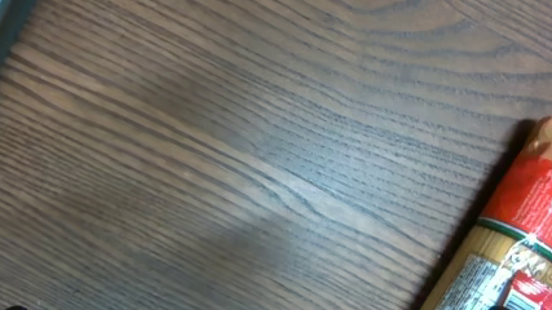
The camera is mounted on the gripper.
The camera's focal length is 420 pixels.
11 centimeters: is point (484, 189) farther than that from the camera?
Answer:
yep
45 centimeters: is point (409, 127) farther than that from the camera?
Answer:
nope
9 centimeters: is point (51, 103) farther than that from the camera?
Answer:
yep
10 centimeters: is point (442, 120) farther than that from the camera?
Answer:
yep
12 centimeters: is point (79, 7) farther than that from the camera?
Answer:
yep
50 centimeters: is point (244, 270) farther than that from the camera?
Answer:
nope
